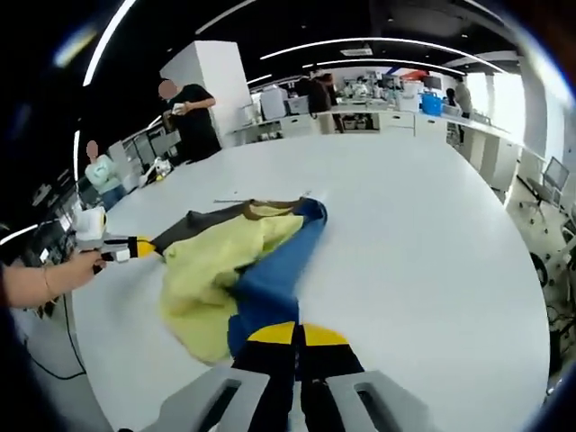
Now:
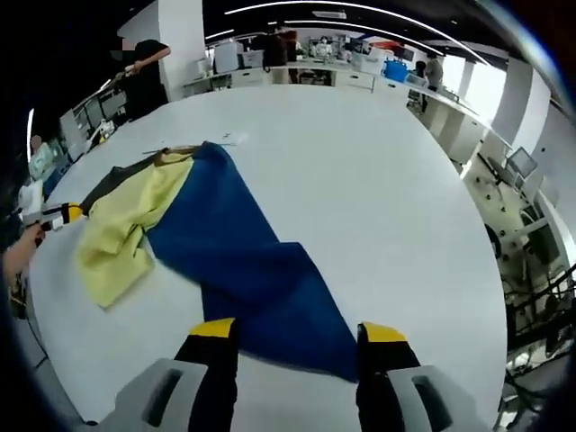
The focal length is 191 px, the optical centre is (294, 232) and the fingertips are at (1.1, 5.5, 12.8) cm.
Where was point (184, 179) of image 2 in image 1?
[292, 234]
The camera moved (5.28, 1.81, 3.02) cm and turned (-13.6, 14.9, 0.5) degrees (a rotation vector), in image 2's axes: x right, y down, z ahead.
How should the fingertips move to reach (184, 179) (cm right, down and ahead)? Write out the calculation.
Match in image 1: (292, 234)
Lens distortion: too large to triangulate
Depth ≈ 21.8 cm
Right of the camera ≈ -14.8 cm
Down from the camera ≈ -7.2 cm
Offset = (right, down, depth) - fingertips = (-14.8, -7.2, 21.8) - (1.1, 5.5, 12.8) = (-15.9, -12.7, 9.0) cm
If I closed now, would that point be between the fingertips? no
